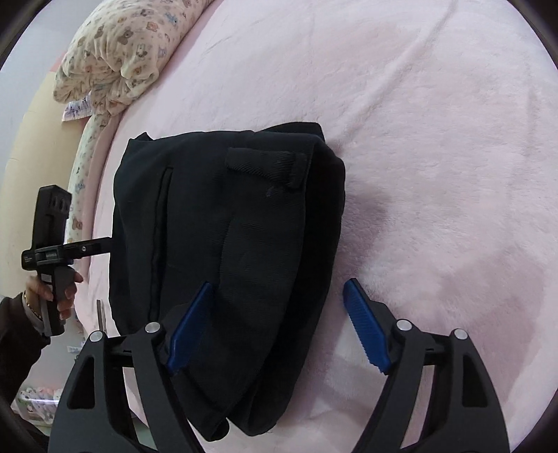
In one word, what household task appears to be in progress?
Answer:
Folding.
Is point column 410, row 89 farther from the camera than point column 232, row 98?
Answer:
No
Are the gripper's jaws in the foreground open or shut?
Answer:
The gripper's jaws are open.
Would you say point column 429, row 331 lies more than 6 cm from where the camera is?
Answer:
Yes
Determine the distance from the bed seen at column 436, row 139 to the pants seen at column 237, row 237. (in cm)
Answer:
Roughly 13.5 cm
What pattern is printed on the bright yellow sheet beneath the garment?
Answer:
The sheet beneath the garment is pale pink rather than bright yellow, and it appears plain.
